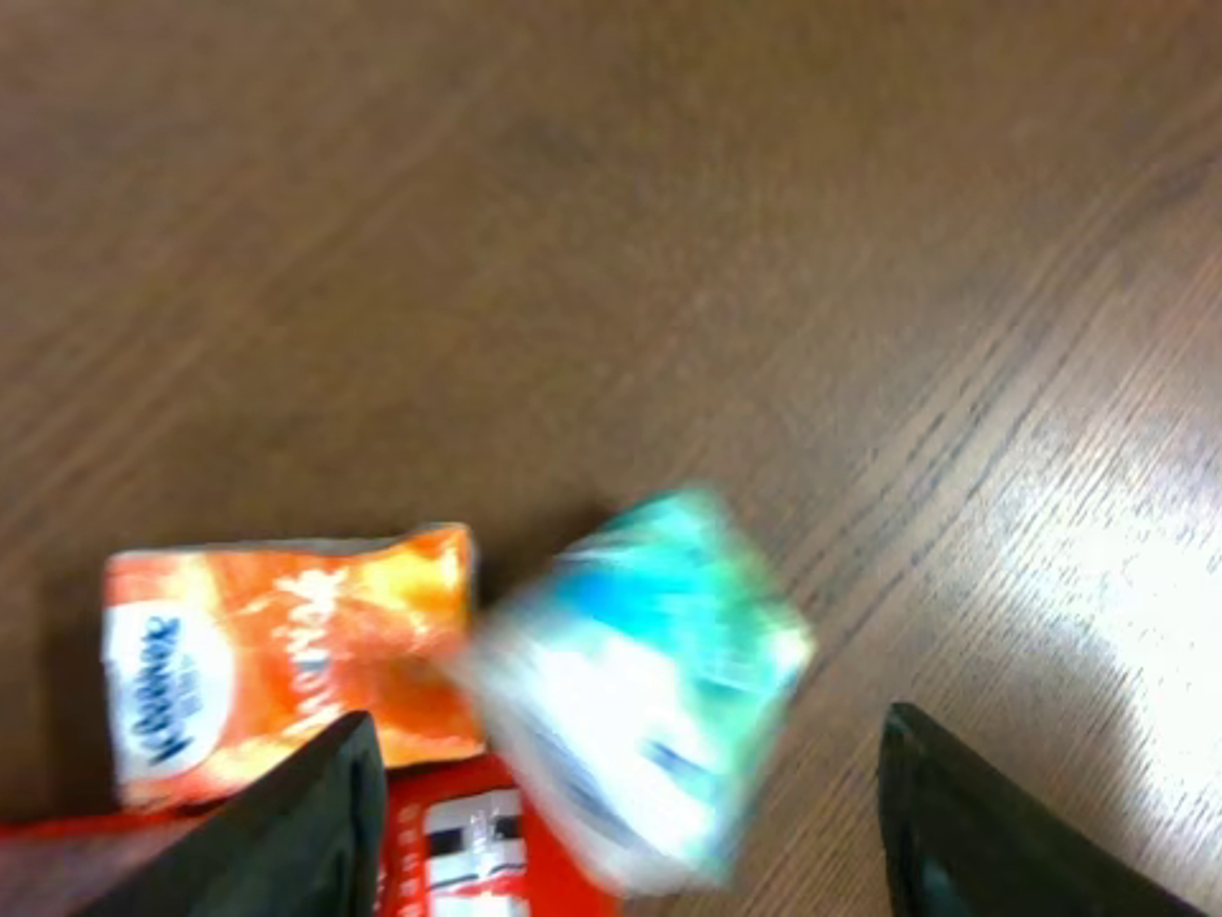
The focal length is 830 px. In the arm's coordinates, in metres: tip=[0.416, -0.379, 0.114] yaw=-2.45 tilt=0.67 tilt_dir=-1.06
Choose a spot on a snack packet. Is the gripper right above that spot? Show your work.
Snack packet: pixel (273, 635)
Where the gripper would land: (565, 687)
Gap right in the image ≈ -0.063 m
Gap up in the image ≈ 0.012 m
Image right, in the arm's axes = (cos(yaw), sin(yaw)) = (cos(-2.45), sin(-2.45)) = (-0.770, -0.638)
Image up, in the arm's axes = (-sin(yaw), cos(yaw)) = (0.638, -0.770)
Move = gap right × image right + gap up × image up = -0.063 × (-0.770, -0.638) + 0.012 × (0.638, -0.770) = (0.056, 0.031) m
Target = tip + move = (0.416, -0.379) + (0.056, 0.031) = (0.472, -0.348) m
Length of the move = √(0.056² + 0.031²) = 0.064 m
Lined up (within 0.02 m)? 0.064 ≥ 0.02, so no
